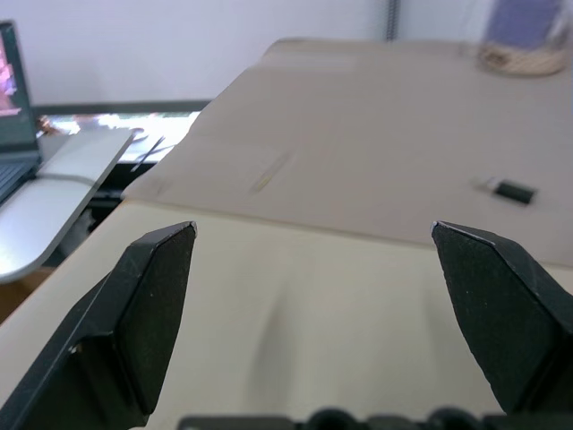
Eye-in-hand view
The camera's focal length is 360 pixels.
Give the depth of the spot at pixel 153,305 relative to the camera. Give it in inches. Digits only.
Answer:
2.8
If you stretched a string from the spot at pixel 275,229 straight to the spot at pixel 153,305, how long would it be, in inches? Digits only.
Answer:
6.4
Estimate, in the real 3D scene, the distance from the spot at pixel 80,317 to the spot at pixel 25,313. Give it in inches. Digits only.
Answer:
7.2
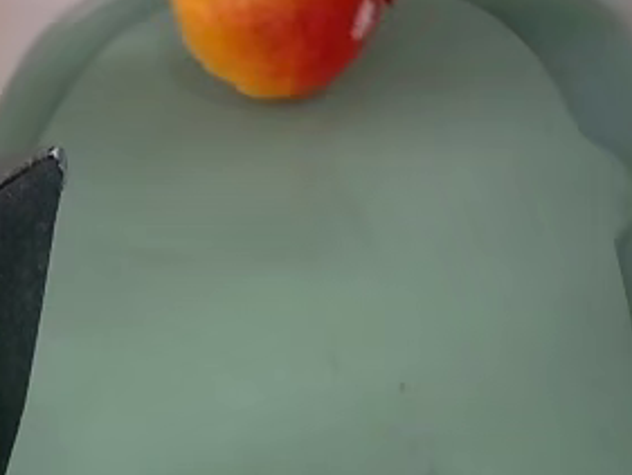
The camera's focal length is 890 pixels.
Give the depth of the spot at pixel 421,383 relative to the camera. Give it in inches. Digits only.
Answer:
8.6
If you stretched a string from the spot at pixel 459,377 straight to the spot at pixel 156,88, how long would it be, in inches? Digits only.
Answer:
5.3
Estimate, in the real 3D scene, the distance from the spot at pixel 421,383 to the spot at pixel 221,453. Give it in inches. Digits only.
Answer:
2.0
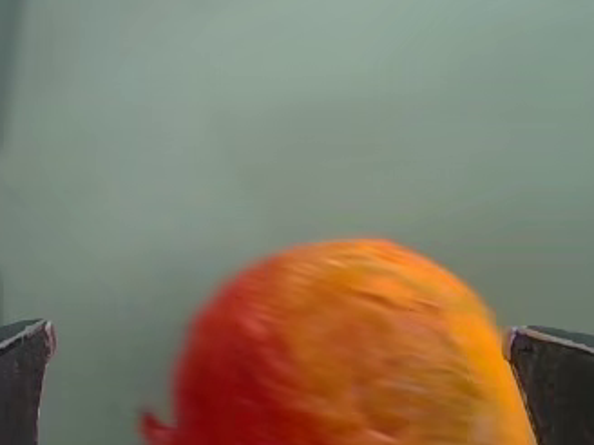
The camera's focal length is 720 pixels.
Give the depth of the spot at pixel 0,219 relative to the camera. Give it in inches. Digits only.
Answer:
7.3
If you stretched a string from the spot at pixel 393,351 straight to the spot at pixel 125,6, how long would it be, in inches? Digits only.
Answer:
5.5
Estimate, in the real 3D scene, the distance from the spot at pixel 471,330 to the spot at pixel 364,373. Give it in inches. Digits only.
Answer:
0.8
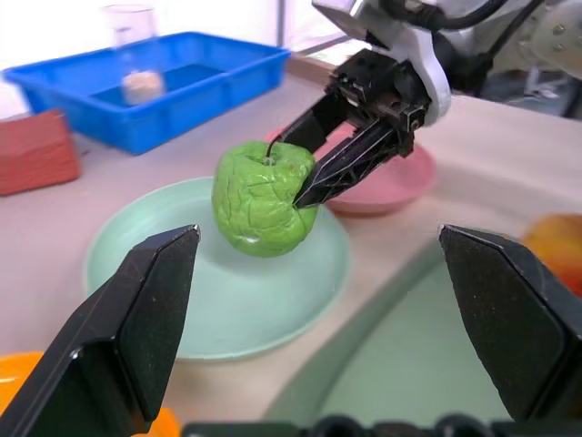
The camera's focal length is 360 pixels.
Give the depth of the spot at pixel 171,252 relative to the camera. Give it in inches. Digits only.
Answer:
3.2
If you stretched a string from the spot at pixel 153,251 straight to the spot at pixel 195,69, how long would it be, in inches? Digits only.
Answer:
27.3
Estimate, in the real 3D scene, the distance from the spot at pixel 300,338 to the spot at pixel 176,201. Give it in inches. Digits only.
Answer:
6.7
